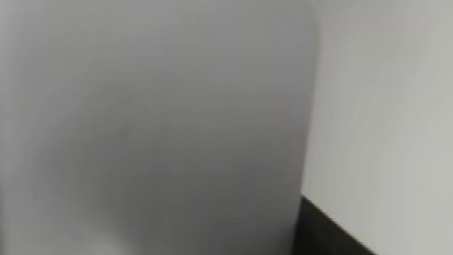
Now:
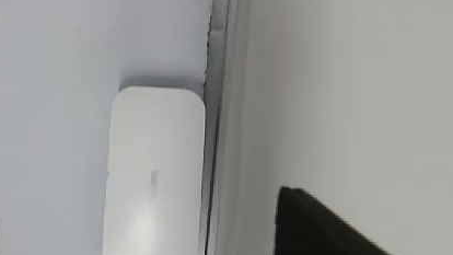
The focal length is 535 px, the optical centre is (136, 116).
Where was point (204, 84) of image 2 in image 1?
out of view
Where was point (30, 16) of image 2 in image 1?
out of view
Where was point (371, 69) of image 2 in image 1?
out of view
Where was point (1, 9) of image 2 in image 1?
out of view
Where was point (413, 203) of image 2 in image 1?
out of view
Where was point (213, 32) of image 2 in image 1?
out of view
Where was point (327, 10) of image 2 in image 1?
out of view
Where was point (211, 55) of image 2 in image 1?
out of view
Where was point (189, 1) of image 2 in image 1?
out of view
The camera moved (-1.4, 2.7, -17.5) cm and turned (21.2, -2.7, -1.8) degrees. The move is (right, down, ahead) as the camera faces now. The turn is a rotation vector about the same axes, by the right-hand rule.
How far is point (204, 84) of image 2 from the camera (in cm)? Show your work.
Same point in image 1: out of view, so can't triangulate
Depth ~ 37.7 cm
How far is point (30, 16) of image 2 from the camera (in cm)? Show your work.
Same point in image 1: out of view, so can't triangulate
Depth ~ 38.8 cm
